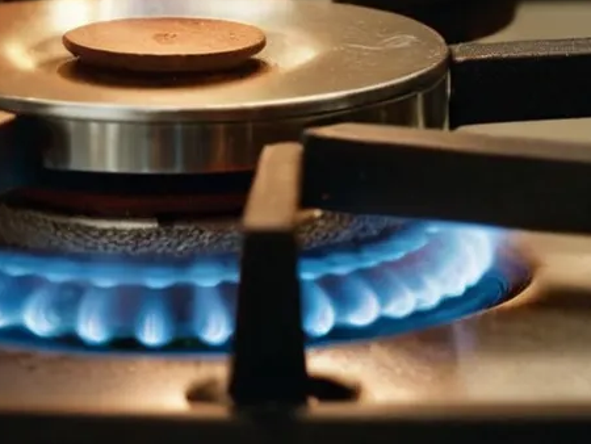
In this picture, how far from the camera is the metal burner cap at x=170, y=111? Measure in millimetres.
Maybe 495 millimeters.
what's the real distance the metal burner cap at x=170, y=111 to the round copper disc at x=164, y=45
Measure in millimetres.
That's roughly 28 millimeters.
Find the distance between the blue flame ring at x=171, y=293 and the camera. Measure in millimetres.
Roughly 496 millimeters from the viewpoint.
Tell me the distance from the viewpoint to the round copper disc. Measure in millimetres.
That's 521 millimeters.
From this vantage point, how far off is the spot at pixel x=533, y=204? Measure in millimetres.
It's 468 millimeters away.
